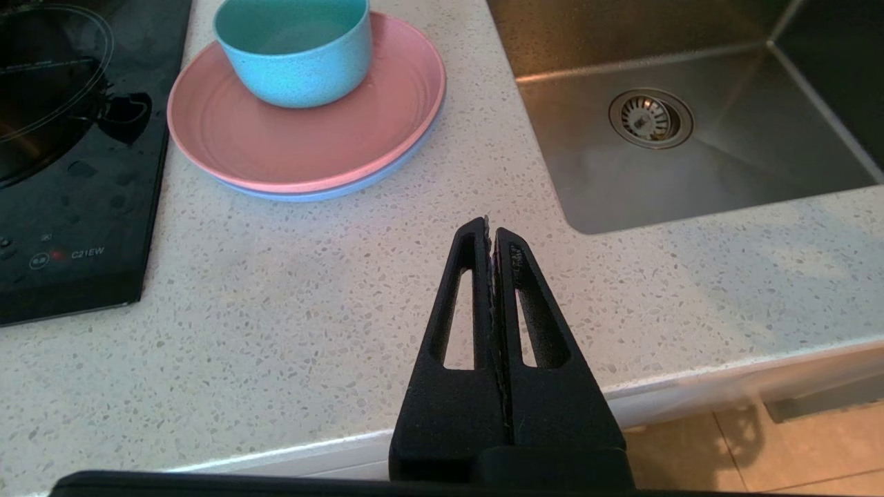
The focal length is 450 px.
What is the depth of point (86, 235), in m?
0.314
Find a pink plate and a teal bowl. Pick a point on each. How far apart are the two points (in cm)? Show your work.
Pink plate: pixel (274, 149), depth ≈ 34.6 cm
Teal bowl: pixel (311, 57), depth ≈ 31.1 cm
Gap in the image plane ≈ 6.8 cm
Depth gap = 34.6 − 31.1 = 3.5 cm
Distance = √(gap in the image plane² + depth gap²) = √(6.8² + 3.5²) = 7.6 cm
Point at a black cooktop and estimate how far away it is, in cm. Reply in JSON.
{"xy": [90, 50], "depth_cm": 41.9}
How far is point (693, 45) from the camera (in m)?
0.676
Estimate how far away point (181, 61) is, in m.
0.404
